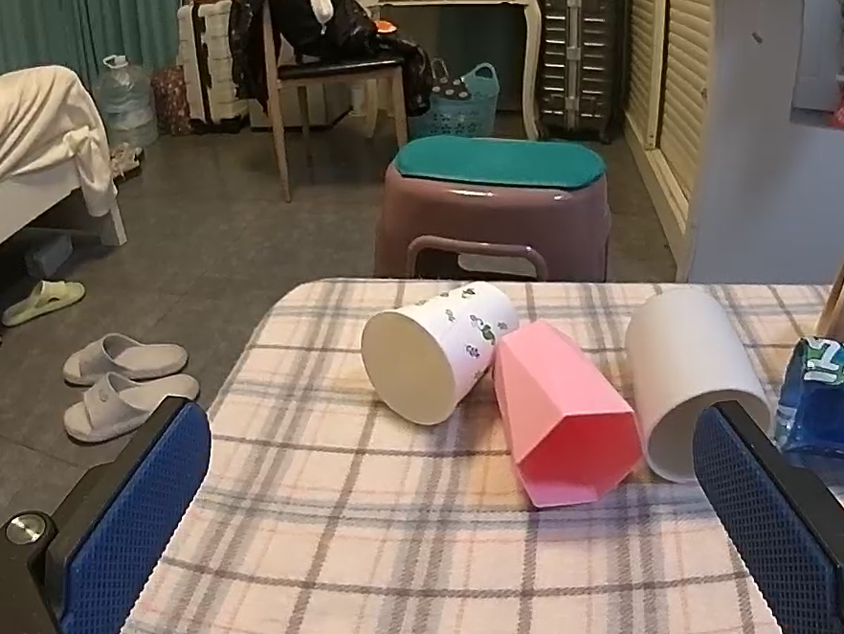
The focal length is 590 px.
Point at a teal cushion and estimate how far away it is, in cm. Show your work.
Pixel: (500, 162)
Edges: (396, 155), (604, 168)
Span in the image = sqrt((604 - 396)^2 + (168 - 155)^2) = 208 px
Real span ≈ 31.2 cm
Depth = focal length * real span / span in the image = 590 * 31.2 / 208 = 88.5 cm
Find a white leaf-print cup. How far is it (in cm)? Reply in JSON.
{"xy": [438, 350], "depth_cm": 31.2}
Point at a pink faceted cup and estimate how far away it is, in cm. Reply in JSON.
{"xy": [562, 425], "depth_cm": 25.5}
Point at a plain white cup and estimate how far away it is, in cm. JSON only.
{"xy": [690, 381], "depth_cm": 26.8}
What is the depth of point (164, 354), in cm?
114.9
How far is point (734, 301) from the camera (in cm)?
43.5
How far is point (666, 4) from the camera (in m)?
1.783
